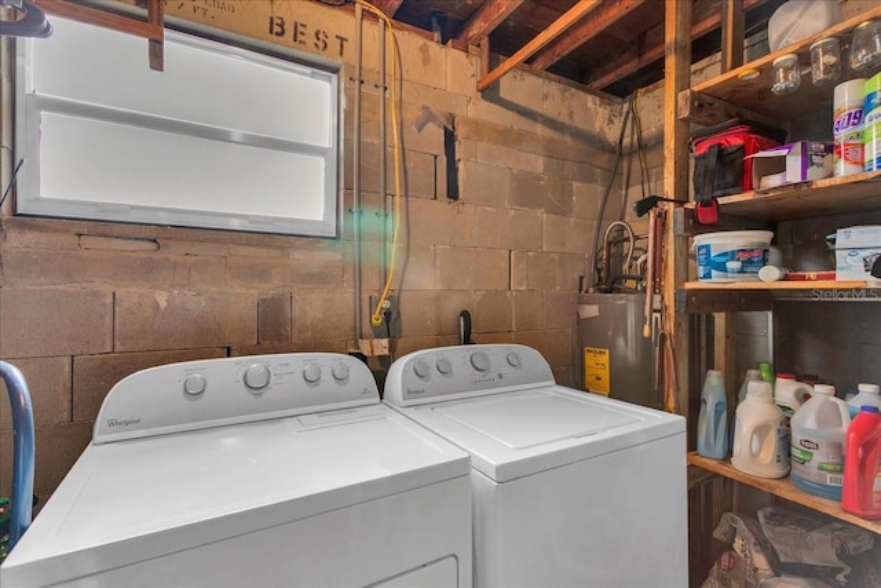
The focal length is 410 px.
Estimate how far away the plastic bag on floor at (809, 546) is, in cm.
131.1
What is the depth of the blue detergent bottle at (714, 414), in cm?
142.0
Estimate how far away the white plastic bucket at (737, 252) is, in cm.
129.7
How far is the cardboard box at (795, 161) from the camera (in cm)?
115.4
